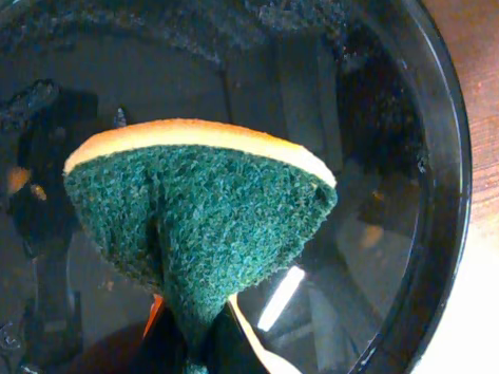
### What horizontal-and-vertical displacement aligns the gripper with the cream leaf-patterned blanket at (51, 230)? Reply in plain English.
I can't find the cream leaf-patterned blanket in this picture.

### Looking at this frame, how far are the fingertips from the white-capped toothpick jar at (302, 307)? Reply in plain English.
I can't spot any white-capped toothpick jar.

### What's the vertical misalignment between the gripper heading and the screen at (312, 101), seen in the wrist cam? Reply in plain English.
No screen in view, so I can't say.

